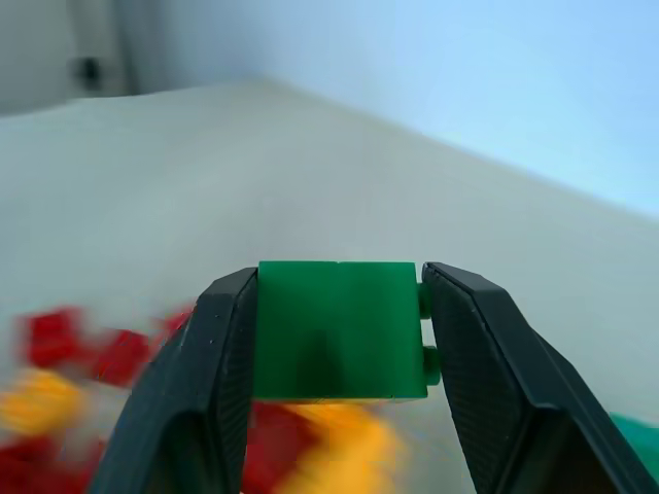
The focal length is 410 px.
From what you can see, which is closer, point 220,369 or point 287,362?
point 220,369

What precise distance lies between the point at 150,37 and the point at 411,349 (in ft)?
3.377

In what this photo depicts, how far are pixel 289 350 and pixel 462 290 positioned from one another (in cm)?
4.1

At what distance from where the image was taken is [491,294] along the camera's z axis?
0.076 m

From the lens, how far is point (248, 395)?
8.1 cm

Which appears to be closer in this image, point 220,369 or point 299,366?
point 220,369

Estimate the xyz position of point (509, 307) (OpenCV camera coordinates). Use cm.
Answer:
(3.3, 1.1, 7.2)

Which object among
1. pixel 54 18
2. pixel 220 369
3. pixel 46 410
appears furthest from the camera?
pixel 54 18

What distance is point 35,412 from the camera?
0.597 feet

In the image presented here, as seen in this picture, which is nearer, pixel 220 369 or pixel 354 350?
pixel 220 369

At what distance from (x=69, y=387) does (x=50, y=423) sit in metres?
0.018

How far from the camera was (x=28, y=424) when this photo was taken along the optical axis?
17.7 cm

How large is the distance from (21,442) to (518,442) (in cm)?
20.1

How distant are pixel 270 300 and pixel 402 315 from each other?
3.2cm

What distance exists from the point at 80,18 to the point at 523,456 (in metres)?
1.070

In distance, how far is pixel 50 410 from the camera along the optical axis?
18.3 centimetres

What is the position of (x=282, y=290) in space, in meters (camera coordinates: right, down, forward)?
(-0.010, 0.011, 0.099)

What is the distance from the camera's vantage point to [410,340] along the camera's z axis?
96 millimetres

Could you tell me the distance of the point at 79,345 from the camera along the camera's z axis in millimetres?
221

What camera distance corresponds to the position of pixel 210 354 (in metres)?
0.063

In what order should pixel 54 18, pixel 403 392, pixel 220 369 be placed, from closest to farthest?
1. pixel 220 369
2. pixel 403 392
3. pixel 54 18

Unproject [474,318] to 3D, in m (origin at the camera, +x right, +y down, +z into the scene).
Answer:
(0.026, 0.013, 0.071)

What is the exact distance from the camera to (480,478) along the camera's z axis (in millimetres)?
70
